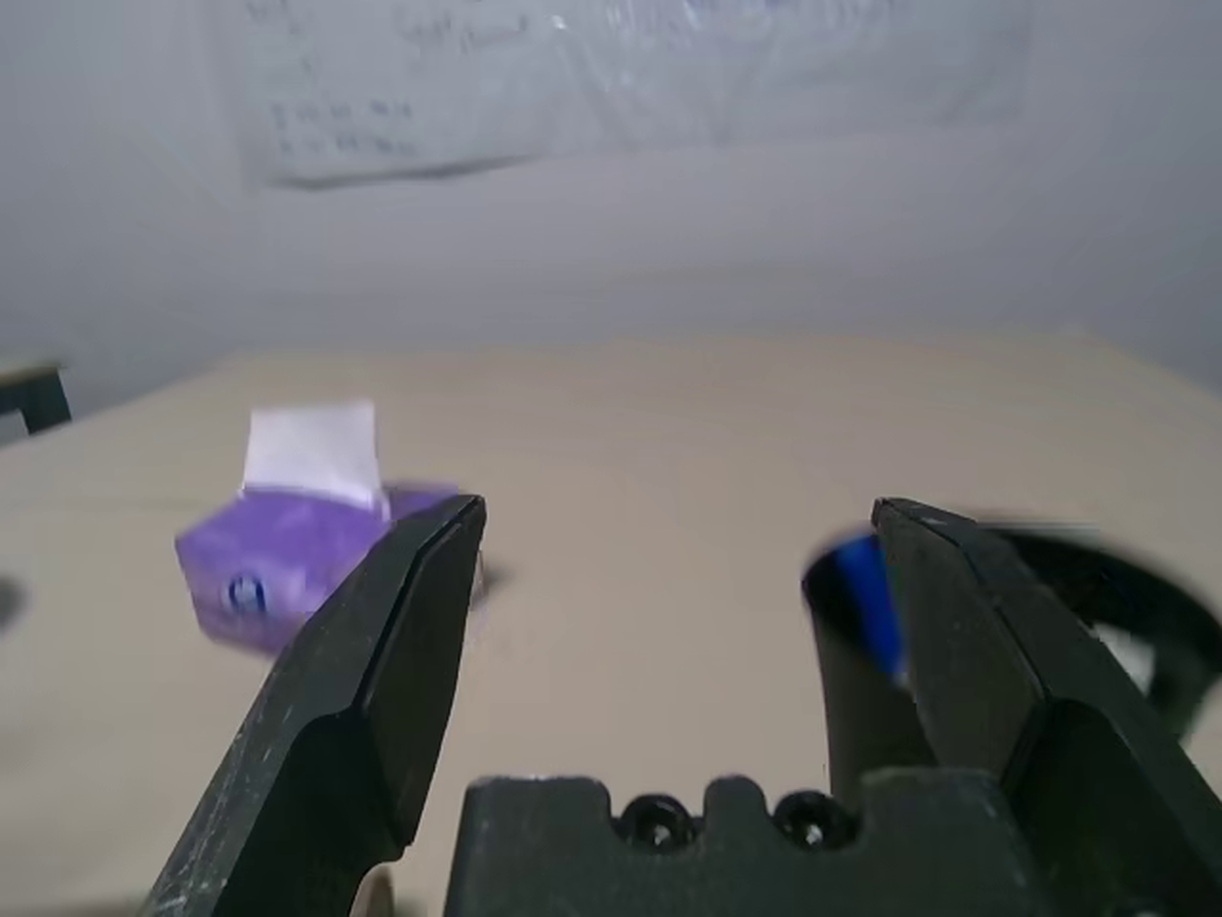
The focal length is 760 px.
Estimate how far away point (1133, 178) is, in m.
1.245
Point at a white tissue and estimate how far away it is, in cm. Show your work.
Location: (316, 449)
Edges: (314, 405), (314, 493)
Size in the image = 493 − 405 = 88 px
Physical size ≈ 4.7 cm
Depth = focal length × physical size / size in the image = 760 × 4.7 / 88 = 40.6 cm
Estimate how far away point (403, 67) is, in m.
1.353
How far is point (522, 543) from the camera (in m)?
0.493
